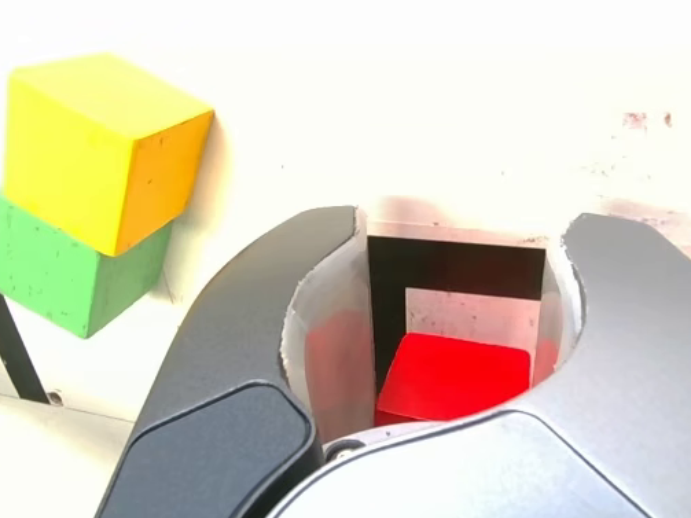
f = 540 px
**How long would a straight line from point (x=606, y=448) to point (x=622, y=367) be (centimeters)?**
1.3 cm.

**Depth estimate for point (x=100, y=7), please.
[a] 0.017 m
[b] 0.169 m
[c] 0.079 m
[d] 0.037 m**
b

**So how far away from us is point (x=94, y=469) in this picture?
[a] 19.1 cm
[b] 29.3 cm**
b

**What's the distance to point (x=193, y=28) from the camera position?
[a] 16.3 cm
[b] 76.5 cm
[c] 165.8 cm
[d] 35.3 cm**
a

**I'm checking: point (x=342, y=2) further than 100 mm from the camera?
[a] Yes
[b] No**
a

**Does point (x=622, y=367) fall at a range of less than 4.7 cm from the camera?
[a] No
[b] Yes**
a

